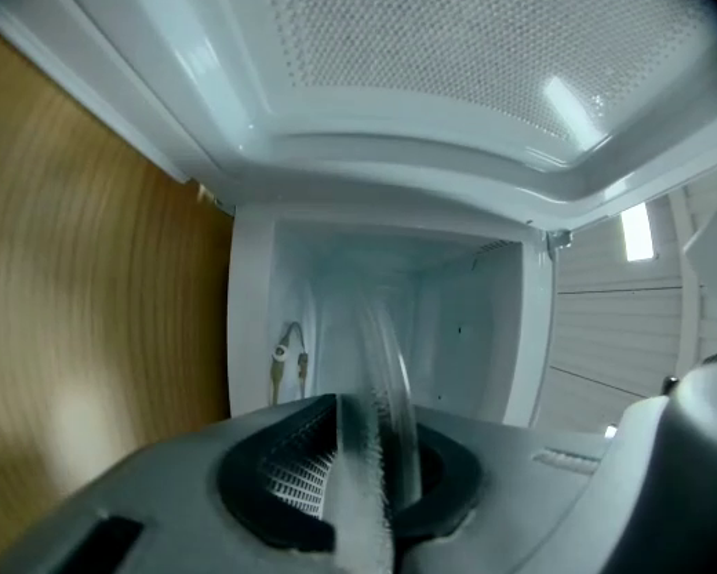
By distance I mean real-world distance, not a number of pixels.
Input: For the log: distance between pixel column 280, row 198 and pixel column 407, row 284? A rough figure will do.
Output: 29 centimeters
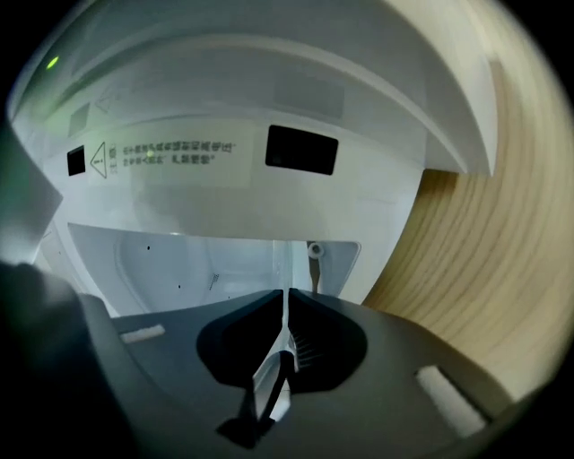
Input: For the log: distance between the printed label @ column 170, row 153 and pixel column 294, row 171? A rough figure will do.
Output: 4 centimeters
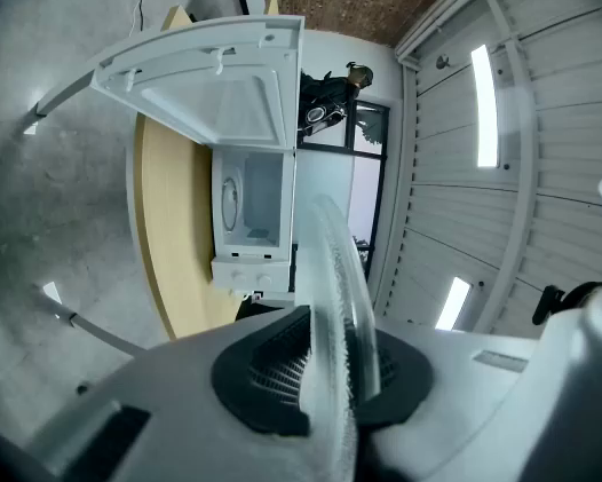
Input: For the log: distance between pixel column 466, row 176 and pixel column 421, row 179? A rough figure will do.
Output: 88 centimeters
